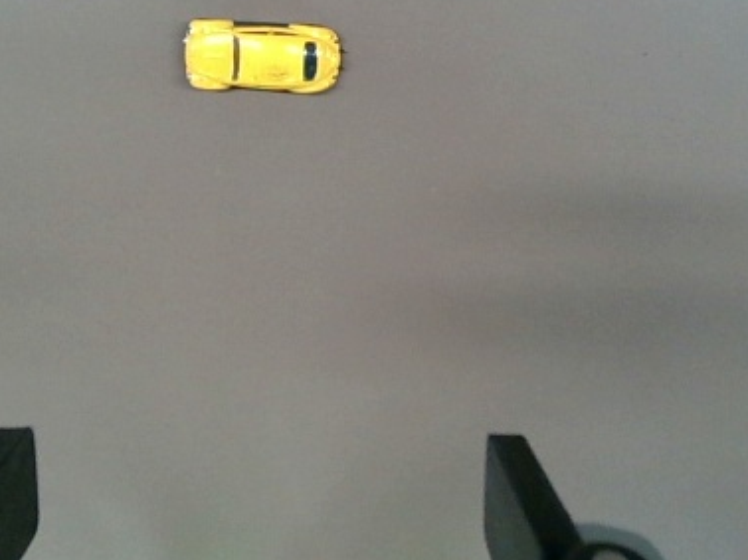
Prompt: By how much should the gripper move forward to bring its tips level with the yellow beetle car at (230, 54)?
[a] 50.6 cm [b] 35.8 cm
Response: [b] 35.8 cm

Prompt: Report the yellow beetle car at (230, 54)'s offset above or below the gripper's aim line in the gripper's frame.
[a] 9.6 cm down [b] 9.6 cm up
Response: [b] 9.6 cm up

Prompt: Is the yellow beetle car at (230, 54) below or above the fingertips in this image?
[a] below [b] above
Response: [b] above

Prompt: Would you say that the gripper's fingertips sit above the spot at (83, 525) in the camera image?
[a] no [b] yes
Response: [b] yes

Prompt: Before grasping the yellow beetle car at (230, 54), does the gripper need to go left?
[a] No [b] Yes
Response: [b] Yes

